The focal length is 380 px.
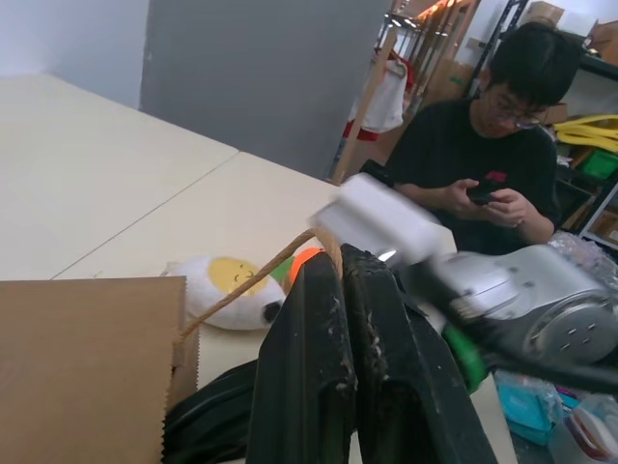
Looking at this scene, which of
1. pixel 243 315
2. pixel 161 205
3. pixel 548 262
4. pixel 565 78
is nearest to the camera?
pixel 548 262

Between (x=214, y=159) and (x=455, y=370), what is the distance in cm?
57.0

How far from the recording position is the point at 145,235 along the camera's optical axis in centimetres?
37.2

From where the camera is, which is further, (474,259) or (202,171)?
(202,171)

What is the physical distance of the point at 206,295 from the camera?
282 millimetres

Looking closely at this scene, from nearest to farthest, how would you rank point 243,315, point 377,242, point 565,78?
point 377,242, point 243,315, point 565,78

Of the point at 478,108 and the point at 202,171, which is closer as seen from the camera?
the point at 202,171

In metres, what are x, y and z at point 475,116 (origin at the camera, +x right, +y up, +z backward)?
(0.386, 0.279, -0.902)

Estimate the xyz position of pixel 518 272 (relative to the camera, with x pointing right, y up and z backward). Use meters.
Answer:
(0.111, -0.021, -0.206)

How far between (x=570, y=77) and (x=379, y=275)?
988mm

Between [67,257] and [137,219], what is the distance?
0.086 m

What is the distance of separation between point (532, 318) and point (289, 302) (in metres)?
0.164

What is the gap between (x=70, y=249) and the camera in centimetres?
32.4

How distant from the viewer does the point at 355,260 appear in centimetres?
8.0

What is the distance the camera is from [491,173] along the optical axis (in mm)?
924

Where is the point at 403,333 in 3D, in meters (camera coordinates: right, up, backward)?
(0.015, -0.016, -0.062)

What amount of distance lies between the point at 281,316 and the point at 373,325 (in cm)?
1.8

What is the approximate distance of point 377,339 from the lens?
6.0 cm

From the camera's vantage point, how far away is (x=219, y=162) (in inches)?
22.78

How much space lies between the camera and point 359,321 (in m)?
0.066

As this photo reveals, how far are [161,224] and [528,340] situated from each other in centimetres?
34.4

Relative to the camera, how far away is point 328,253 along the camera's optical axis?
0.086 m

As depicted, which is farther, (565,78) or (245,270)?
(565,78)
